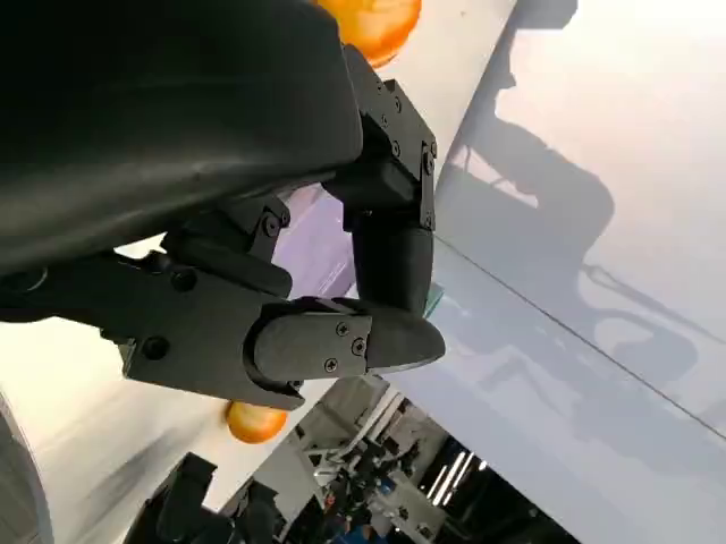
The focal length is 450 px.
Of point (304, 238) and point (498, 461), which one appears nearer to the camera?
point (304, 238)

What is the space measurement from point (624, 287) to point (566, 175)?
16.4 centimetres

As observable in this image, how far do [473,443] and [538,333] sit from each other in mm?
340

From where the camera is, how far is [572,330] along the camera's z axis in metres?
0.65

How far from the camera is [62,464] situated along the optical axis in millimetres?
263

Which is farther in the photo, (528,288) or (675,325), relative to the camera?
(528,288)

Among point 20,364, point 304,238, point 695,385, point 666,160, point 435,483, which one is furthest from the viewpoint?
point 435,483

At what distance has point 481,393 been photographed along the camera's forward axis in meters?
0.82

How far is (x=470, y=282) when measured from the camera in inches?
28.63

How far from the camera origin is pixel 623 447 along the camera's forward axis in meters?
0.68

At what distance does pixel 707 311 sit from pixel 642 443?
0.818 feet

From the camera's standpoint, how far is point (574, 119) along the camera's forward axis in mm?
508

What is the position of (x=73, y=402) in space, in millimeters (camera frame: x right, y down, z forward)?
(-160, 70, 239)

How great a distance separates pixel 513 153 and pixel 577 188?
0.301ft

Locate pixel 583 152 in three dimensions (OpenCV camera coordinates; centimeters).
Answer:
(25.1, -14.3, 51.9)

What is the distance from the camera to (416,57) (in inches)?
14.51

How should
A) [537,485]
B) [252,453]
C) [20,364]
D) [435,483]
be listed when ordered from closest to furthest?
[20,364], [252,453], [537,485], [435,483]

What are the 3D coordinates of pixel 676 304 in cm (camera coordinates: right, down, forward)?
(37.3, 3.7, 53.6)

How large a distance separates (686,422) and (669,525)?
8.59 inches

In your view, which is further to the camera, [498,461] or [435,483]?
[435,483]

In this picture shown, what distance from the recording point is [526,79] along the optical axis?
520 mm

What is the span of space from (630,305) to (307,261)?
1.429 feet

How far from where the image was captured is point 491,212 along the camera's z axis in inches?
25.19
